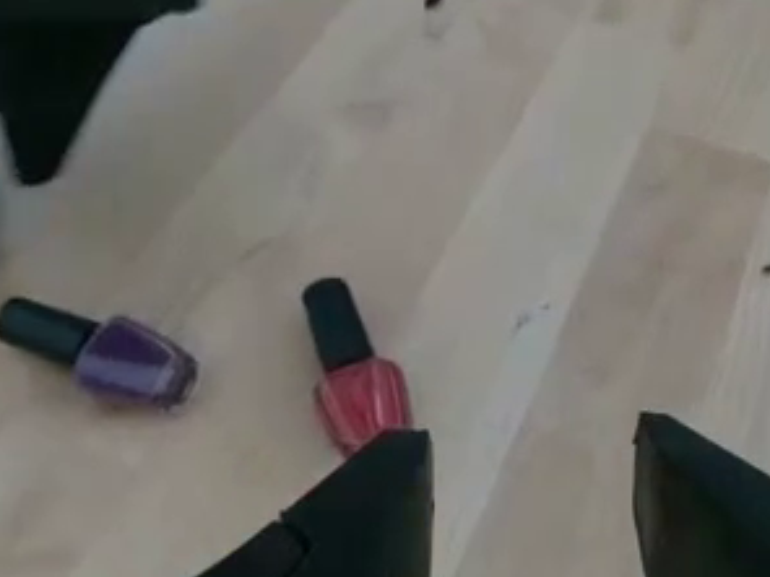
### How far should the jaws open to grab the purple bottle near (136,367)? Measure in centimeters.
That'd be about 2.0 centimeters.

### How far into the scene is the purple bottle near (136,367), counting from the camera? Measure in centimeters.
Around 24.0 centimeters.

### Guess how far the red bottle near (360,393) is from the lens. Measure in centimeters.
23.4 centimeters, roughly.

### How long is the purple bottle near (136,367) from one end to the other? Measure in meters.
About 0.063 meters.

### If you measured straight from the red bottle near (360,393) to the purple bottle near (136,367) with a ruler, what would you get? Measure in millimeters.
The distance is about 65 millimeters.

